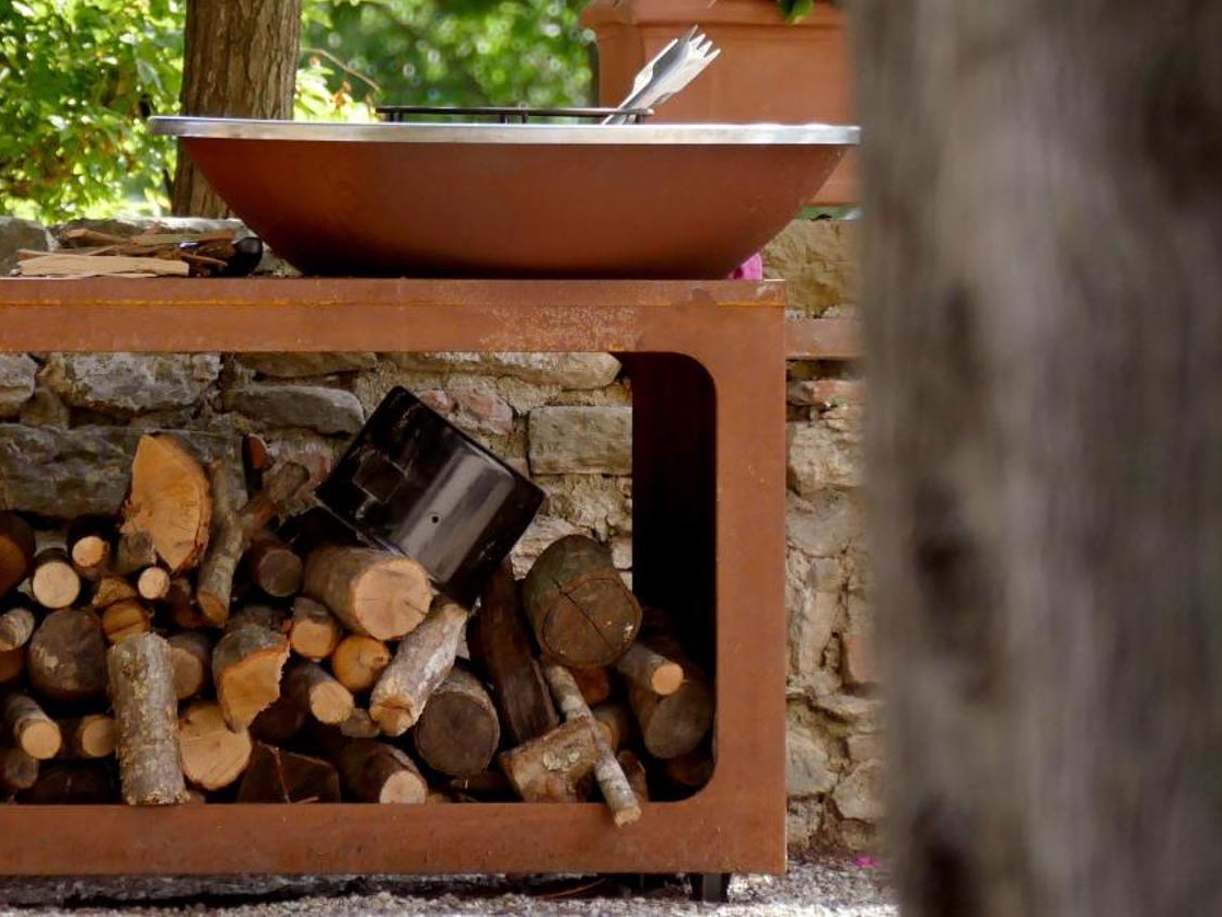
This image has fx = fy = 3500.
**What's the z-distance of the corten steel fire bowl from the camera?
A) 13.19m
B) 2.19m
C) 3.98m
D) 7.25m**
C) 3.98m

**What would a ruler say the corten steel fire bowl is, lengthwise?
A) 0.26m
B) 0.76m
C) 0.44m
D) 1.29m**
B) 0.76m

